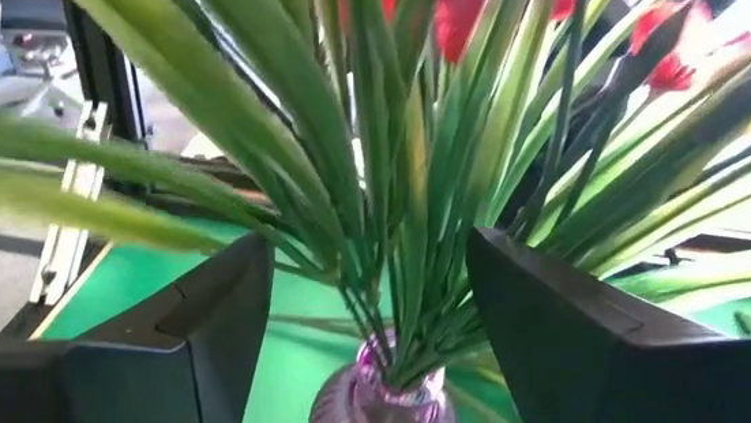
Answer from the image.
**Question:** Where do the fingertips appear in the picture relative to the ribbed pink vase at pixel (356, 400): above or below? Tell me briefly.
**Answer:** In the picture, the fingertips are above the ribbed pink vase at pixel (356, 400).

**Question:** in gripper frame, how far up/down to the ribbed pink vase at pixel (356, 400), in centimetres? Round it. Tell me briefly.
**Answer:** It's 8 cm down.

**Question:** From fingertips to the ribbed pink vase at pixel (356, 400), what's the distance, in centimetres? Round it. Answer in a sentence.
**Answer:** The gap between the jaw tips and the ribbed pink vase at pixel (356, 400) is about 8 cm.

